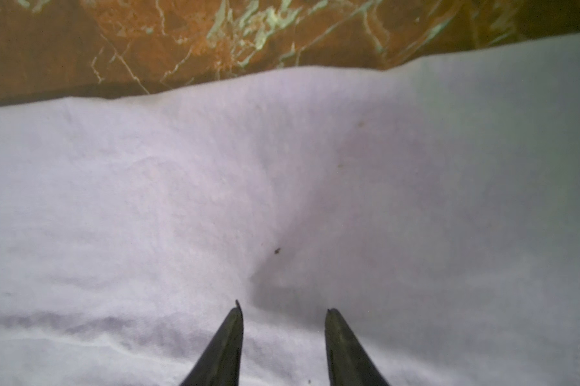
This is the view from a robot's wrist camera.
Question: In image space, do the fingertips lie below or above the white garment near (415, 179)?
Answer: Below.

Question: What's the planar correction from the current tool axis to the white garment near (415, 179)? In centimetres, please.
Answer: Right 5.6 cm, then up 5.2 cm.

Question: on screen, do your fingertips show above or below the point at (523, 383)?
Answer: Above.

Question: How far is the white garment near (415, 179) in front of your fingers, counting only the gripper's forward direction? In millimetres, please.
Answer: 20 mm.

